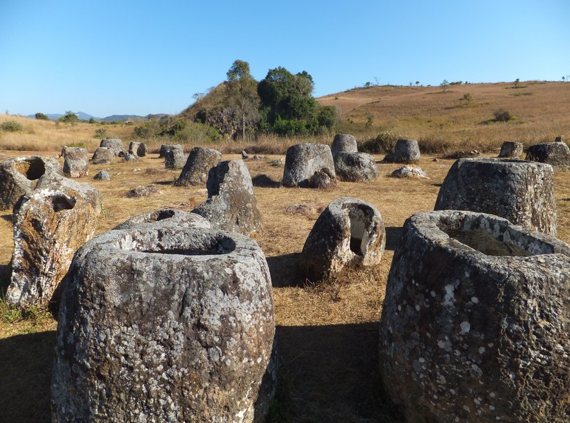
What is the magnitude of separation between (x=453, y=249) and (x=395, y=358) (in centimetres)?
88

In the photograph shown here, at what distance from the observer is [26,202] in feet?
15.5

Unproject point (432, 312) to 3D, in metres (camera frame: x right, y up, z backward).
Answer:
(0.96, -0.66, -2.60)

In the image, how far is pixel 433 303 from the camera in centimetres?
260

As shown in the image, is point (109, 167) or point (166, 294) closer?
point (166, 294)

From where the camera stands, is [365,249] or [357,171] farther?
[357,171]

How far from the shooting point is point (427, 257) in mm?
2744

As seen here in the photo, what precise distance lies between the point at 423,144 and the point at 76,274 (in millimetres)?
22115

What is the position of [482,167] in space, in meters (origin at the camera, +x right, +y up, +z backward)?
(2.82, 0.63, -5.66)

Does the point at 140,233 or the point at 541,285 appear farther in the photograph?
the point at 140,233

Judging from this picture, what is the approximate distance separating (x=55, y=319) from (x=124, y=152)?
2080 centimetres

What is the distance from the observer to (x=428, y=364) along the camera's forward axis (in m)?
2.60

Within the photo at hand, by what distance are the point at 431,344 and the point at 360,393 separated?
983 millimetres

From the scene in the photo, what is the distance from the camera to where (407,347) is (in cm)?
273

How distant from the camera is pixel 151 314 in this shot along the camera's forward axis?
244 centimetres

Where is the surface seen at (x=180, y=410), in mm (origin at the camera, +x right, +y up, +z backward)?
(-641, -1218, -2436)

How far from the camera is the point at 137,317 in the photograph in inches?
96.0

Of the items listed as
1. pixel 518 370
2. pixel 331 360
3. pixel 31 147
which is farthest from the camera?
pixel 31 147

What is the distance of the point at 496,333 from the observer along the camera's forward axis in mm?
2359

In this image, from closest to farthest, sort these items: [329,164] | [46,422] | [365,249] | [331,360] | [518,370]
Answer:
[518,370]
[46,422]
[331,360]
[365,249]
[329,164]

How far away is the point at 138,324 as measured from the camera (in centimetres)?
243

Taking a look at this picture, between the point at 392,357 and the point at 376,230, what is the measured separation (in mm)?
3185

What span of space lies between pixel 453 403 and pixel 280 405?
1228 mm
